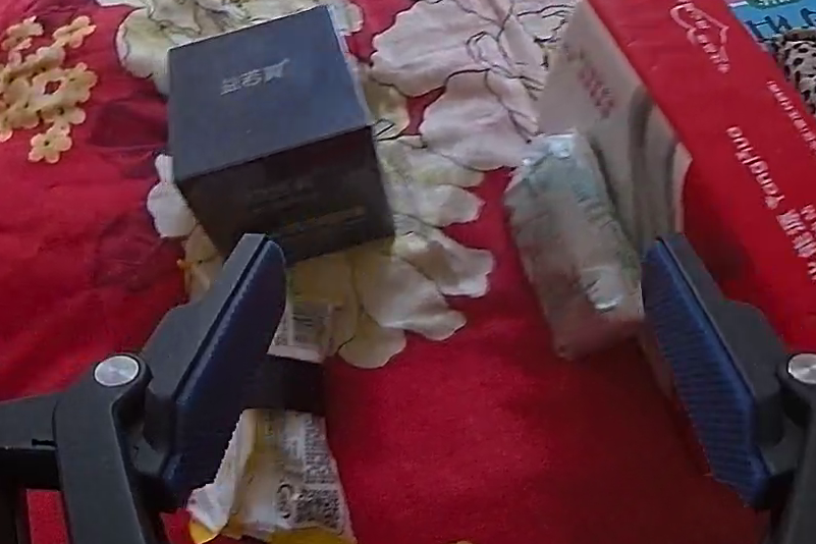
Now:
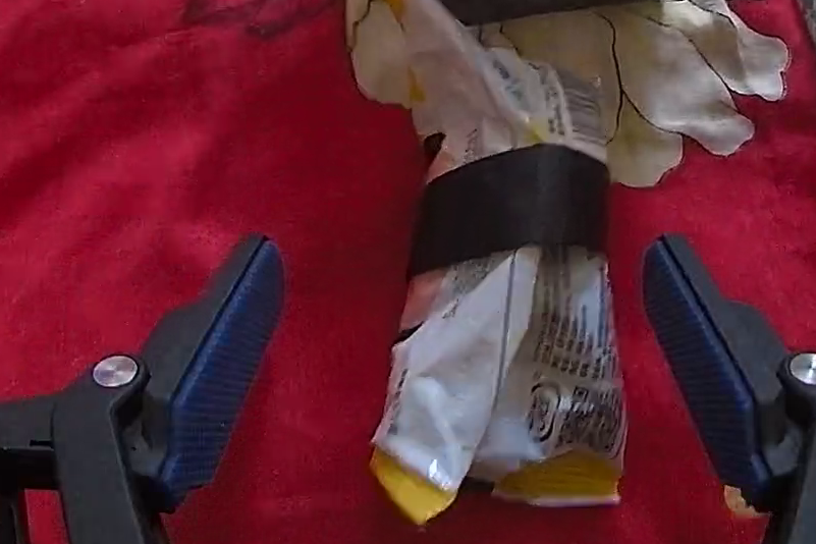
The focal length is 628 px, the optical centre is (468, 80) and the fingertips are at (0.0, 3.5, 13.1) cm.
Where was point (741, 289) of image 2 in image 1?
[446, 431]
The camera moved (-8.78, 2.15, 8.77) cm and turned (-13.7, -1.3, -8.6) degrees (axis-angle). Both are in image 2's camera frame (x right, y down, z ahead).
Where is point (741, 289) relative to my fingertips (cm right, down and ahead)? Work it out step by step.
Same point in image 1: (446, 431)
Lens distortion: too large to triangulate
Depth by eye ≈ 14.1 cm
Right of the camera ≈ 6.9 cm
Down from the camera ≈ 5.3 cm
From the fingertips = (right, down, depth) − fingertips = (6.9, 5.3, 14.1) − (0.0, 3.5, 13.1) = (6.9, 1.8, 1.0) cm
Between the fingers? no
